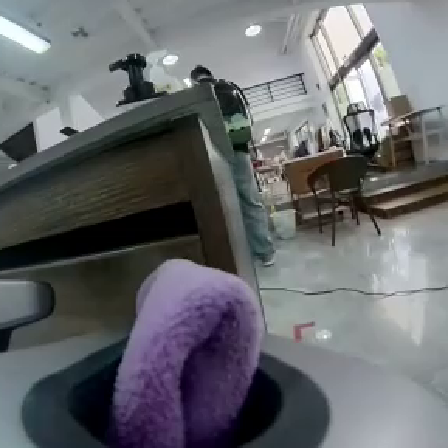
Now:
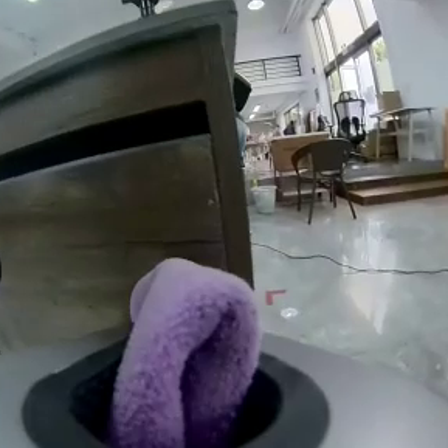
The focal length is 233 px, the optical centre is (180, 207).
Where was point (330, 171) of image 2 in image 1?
[348, 189]
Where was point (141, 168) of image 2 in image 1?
[134, 267]
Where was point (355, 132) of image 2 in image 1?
[368, 143]
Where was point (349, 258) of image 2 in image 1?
[379, 275]
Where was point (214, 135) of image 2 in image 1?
[202, 232]
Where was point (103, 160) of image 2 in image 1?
[96, 258]
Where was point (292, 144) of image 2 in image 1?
[306, 166]
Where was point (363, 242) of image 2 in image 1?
[391, 255]
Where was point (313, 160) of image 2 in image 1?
[330, 179]
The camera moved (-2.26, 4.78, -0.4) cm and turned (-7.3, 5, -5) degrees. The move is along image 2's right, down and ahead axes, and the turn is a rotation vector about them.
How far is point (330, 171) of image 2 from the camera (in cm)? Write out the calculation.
Same point in image 1: (348, 189)
Lens distortion: too large to triangulate
Depth ≈ 172.3 cm
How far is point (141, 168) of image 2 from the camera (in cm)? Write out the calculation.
Same point in image 1: (134, 267)
Lens distortion: small
With the camera's turn undone = (134, 267) rotated by (7.3, -5, 5) degrees = (110, 232)
Disparity in y = 232 − 168 = 64 px
Pixels from centre = 232 − 207 = 25 px
Depth = (focal length × move down − pixels from centre × move ahead) / disparity = (233 × 4.78 − 25 × (-0.4)) / 64 = (1113.74 − (-10)) / 64 = 1123.74 / 64 = 17.6 cm
